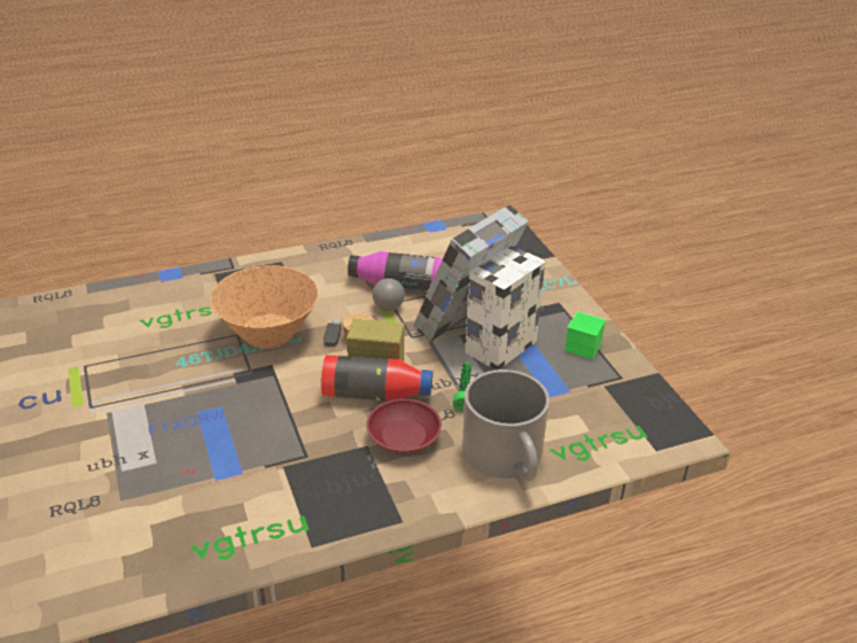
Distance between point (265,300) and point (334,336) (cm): 11.1
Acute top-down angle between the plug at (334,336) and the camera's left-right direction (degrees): 85
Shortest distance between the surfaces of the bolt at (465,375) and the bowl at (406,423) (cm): 3.1
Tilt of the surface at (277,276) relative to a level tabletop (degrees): 61
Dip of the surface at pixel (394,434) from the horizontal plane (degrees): 0
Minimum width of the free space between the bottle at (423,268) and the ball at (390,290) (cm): 0.8
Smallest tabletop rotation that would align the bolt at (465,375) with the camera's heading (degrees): 5
